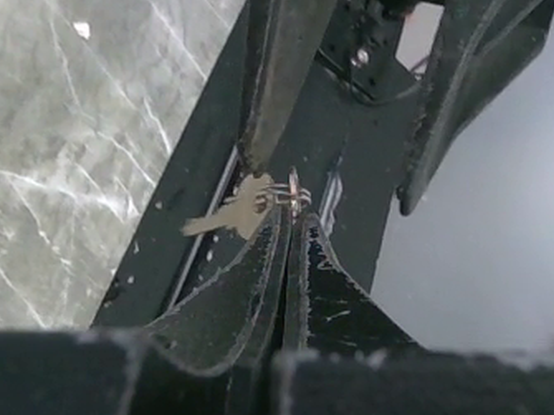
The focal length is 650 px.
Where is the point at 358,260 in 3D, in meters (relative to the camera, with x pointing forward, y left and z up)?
(0.418, -0.052, -0.033)

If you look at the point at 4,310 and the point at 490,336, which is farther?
the point at 490,336

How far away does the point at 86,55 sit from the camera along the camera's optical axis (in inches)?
13.18

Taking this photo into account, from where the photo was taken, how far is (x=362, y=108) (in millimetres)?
449

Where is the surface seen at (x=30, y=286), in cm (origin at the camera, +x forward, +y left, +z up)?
(29.9, 10.9, -3.5)

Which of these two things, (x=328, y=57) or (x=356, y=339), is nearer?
(x=356, y=339)

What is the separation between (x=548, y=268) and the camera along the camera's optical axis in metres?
0.562

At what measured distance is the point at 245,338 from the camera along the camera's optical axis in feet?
0.263

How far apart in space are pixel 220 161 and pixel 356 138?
0.109 meters

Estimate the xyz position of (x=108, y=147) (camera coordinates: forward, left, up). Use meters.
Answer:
(0.333, 0.085, 0.031)

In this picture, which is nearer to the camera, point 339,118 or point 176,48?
point 176,48

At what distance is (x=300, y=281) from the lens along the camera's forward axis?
0.101 metres

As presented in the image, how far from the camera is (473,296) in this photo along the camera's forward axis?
1.600ft

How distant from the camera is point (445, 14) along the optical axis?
0.141 metres

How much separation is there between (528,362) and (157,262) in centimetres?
31.6

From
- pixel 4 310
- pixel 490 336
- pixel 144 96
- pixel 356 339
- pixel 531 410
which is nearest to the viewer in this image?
pixel 531 410

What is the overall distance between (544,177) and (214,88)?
0.358 meters

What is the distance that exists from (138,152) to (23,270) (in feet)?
0.269

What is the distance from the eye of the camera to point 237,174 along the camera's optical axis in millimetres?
382

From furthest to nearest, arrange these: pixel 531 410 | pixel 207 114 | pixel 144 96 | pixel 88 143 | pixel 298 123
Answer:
pixel 298 123 > pixel 207 114 > pixel 144 96 > pixel 88 143 > pixel 531 410

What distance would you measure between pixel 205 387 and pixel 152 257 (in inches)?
11.84

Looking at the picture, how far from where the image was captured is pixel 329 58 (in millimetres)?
429

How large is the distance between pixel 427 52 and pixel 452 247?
157mm
